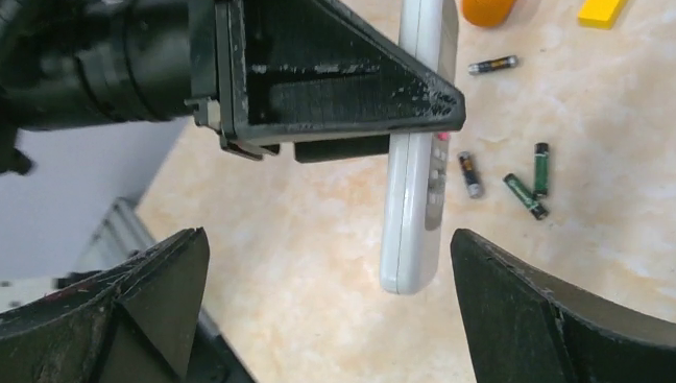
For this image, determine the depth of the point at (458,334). 34.6 centimeters.
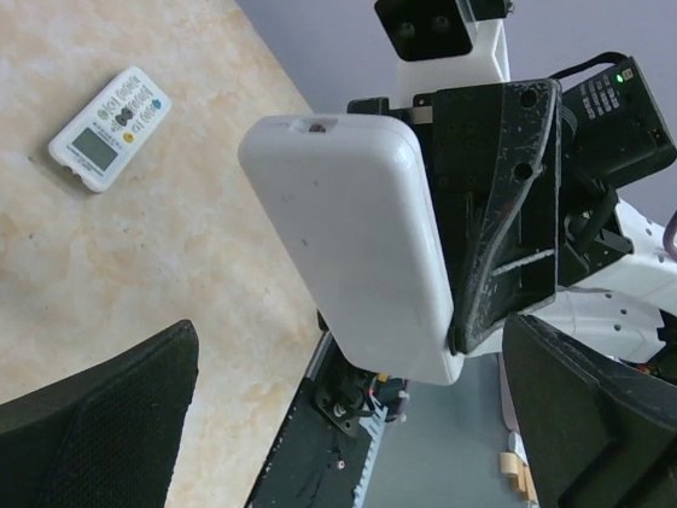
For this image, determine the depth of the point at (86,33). 46.1 centimeters.
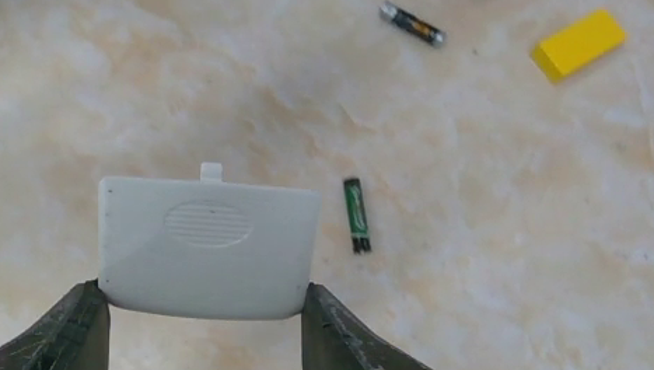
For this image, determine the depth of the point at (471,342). 34.3 centimeters.
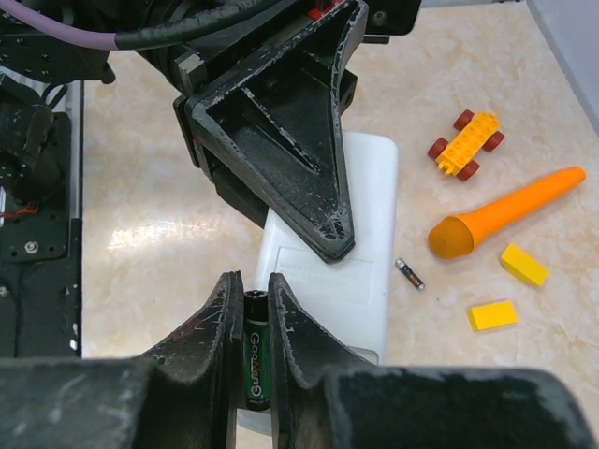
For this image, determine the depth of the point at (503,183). 55.2 centimeters.
